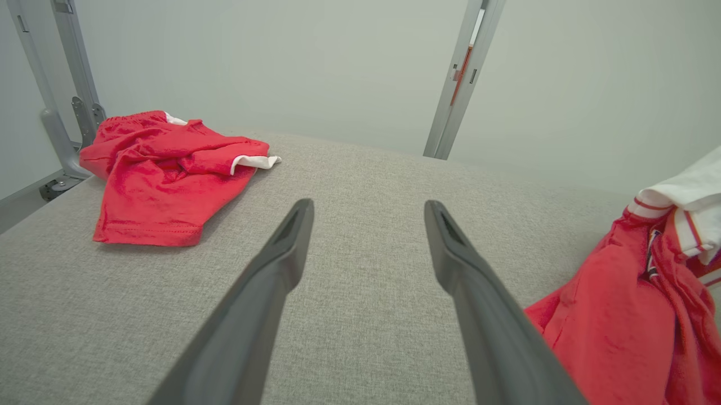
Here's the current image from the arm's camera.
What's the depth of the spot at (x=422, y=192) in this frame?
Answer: 36.5 cm
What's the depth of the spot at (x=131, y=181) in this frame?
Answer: 25.2 cm
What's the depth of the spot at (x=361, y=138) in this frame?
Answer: 79.5 cm
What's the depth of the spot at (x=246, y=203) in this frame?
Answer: 29.5 cm
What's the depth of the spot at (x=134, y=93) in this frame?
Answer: 76.6 cm
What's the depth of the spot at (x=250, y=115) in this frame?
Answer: 78.2 cm
